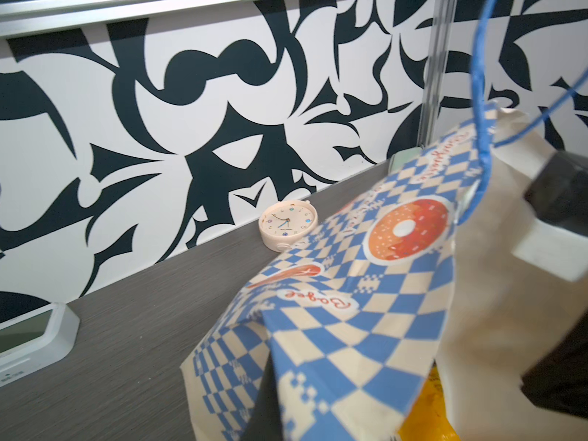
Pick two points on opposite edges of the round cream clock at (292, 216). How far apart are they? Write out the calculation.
Actual span ≈ 13.3 cm
Opposite edges: (263, 241), (309, 203)
Span in the image = √((309 - 263)² + (241 - 203)²) = 60 px
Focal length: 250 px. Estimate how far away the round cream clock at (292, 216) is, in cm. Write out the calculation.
Distance from the camera = focal length × actual span / span in the image = 250 × 13.3 / 60 = 55.4 cm
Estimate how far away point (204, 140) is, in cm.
50.7
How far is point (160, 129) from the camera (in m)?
0.463
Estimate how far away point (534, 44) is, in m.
0.523
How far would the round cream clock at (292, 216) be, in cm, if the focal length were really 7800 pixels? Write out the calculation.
Distance from the camera = focal length × actual span / span in the image = 7800 × 13.3 / 60 = 1729.0 cm
